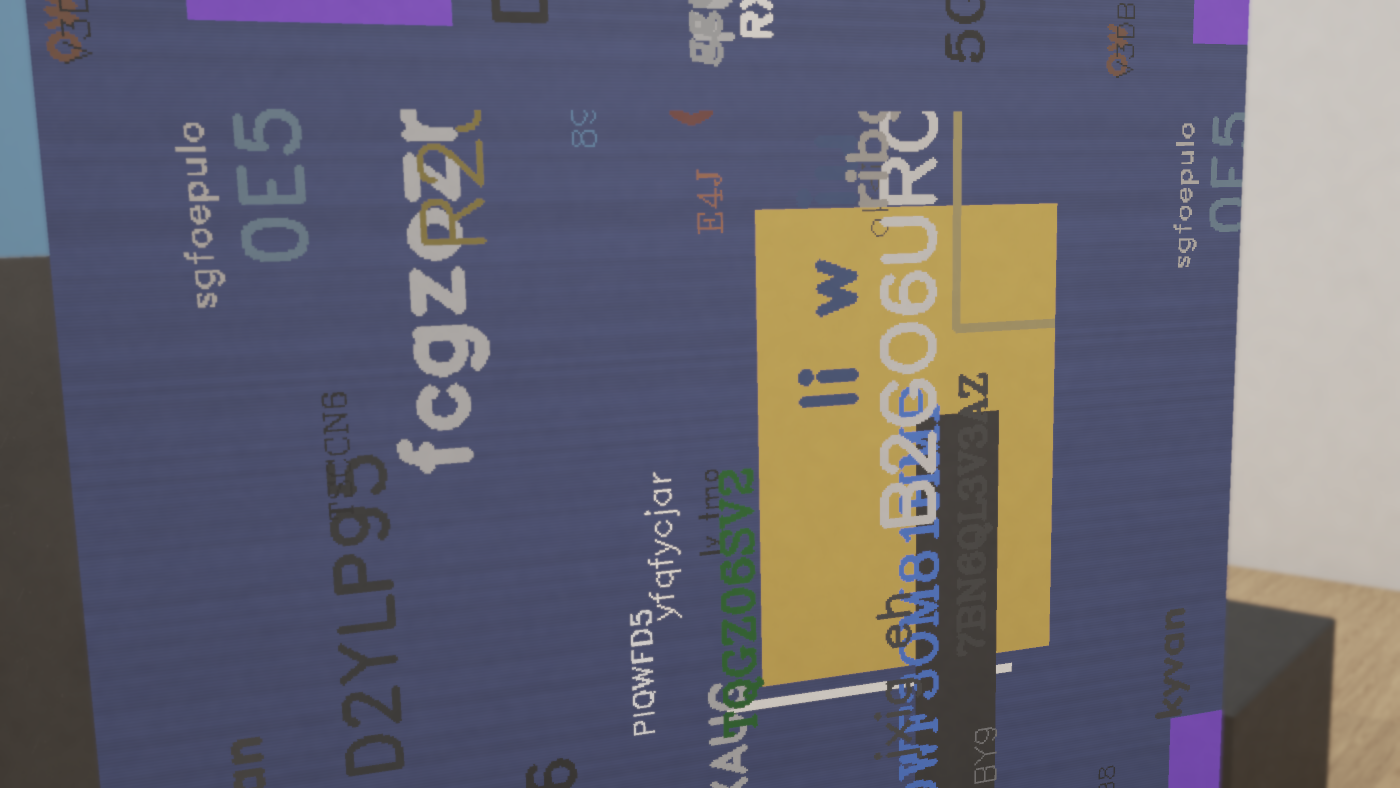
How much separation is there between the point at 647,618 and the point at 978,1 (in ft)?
0.417

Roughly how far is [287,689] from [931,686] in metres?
0.120

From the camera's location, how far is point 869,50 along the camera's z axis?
22.3cm

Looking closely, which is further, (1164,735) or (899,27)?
(1164,735)

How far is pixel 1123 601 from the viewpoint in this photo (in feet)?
0.838

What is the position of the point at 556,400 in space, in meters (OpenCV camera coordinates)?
(-0.025, 0.001, 0.214)

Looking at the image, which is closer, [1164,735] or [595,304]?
[595,304]

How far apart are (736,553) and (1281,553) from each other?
10.052 feet

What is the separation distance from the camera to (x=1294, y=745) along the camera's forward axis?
64.60 inches

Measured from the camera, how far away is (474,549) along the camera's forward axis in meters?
0.212

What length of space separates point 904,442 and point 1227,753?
1.397m

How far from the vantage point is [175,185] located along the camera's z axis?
0.626ft

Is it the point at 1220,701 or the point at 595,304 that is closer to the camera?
the point at 595,304

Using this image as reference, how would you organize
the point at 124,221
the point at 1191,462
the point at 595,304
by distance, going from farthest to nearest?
the point at 1191,462 → the point at 595,304 → the point at 124,221

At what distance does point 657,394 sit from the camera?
0.219 metres

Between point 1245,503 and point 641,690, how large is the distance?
306.5 centimetres

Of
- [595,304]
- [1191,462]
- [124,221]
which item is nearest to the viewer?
[124,221]

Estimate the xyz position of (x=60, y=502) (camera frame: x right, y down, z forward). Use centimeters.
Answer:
(-29.7, 5.0, 58.1)

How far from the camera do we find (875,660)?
0.785ft

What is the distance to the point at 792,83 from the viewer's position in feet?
0.719

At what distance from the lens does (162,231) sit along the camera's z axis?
0.191 meters

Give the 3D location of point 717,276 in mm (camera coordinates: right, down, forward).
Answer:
(3, -21, 220)

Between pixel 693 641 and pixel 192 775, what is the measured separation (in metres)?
0.086
